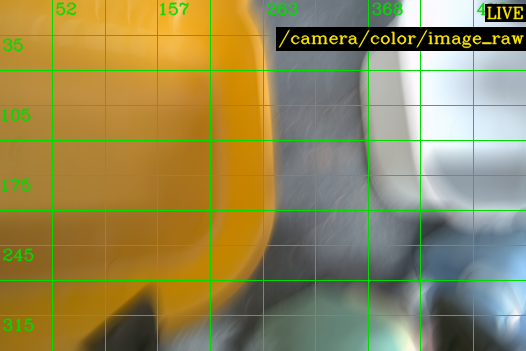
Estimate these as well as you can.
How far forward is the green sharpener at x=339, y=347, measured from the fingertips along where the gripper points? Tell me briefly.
10 millimetres more.

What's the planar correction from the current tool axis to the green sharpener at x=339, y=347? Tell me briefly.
Correction is 21 millimetres to the right and 37 millimetres down.

